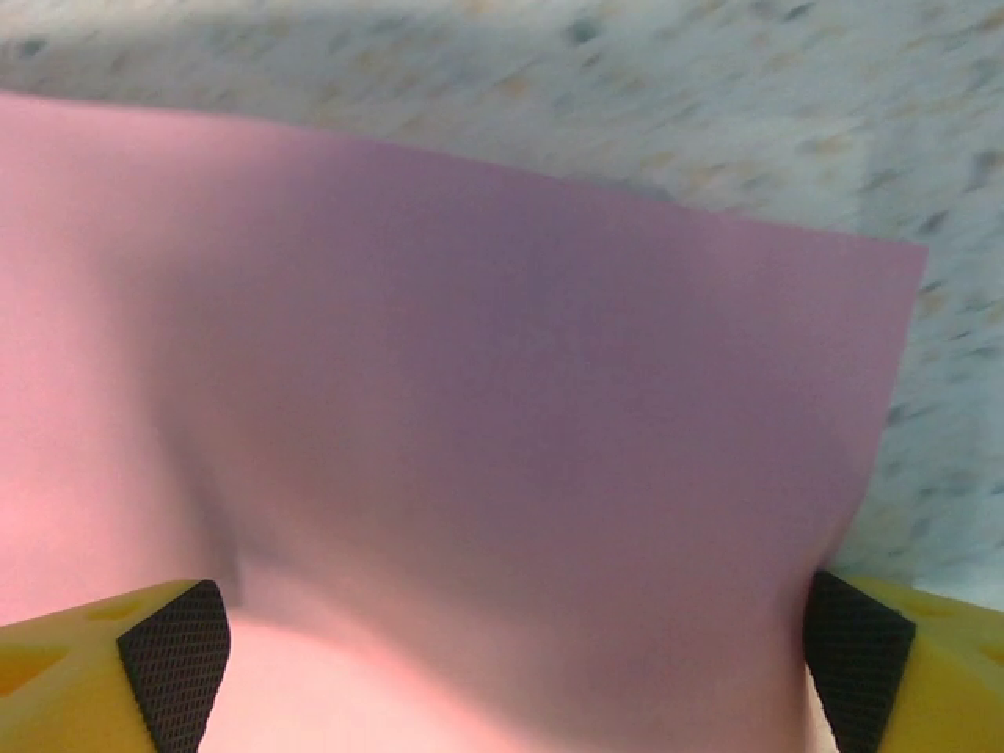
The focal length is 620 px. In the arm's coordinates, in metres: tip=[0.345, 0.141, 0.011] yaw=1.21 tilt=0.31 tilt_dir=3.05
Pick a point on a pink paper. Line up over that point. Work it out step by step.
Pink paper: pixel (531, 430)
Spot straight below the gripper: (515, 598)
Error right in the picture ≈ 0.003 m
Error up in the picture ≈ 0.027 m
Picture right, in the arm's axes = (cos(yaw), sin(yaw)) = (cos(1.21), sin(1.21)) = (0.353, 0.936)
Picture up, in the arm's axes = (-sin(yaw), cos(yaw)) = (-0.936, 0.353)
Move = error right × picture right + error up × picture up = 0.003 × (0.353, 0.936) + 0.027 × (-0.936, 0.353) = (-0.024, 0.012) m
New position = tip + move = (0.345, 0.141) + (-0.024, 0.012) = (0.321, 0.153) m
Distance to move = √((-0.024)² + 0.012²) = 0.027 m
Lined up to begin with (within 0.02 m)? 0.027 ≥ 0.02, so no
